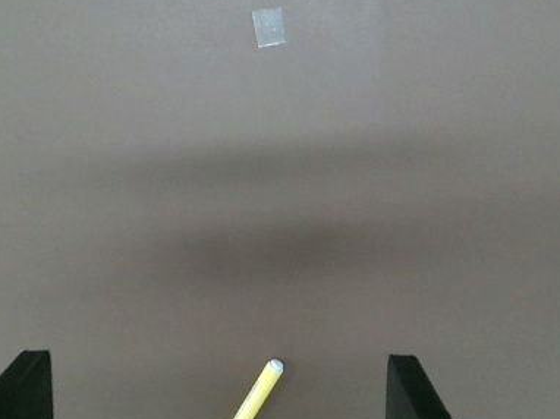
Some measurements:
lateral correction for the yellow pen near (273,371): Right.
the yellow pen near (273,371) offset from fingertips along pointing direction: 13 in.
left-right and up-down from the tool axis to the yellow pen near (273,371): Right: 1 in, down: 6 in.
